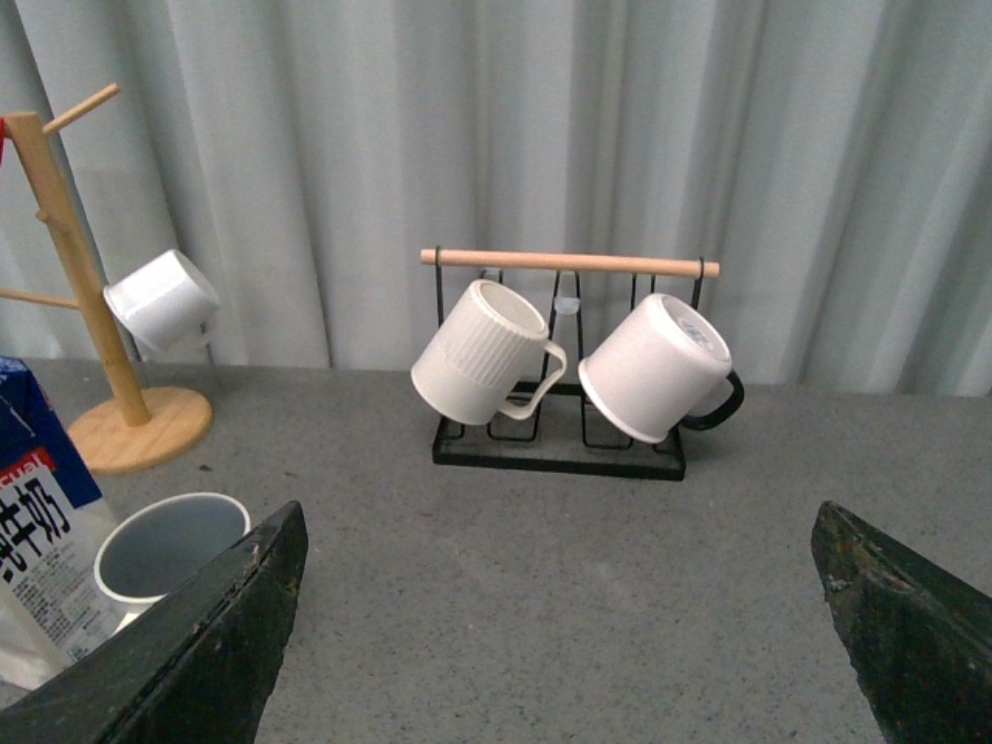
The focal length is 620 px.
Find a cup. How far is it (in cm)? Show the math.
Location: (490, 337)
Edge pixels: (452, 419), (532, 307)
Size in the image = sqrt((532 - 452)^2 + (419 - 307)^2) = 138 px
Actual size ≈ 11.4 cm
Distance = focal length * actual size / size in the image = 620 * 11.4 / 138 = 51.2 cm
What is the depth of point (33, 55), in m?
0.549
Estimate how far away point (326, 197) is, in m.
0.617
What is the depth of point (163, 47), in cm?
55.8
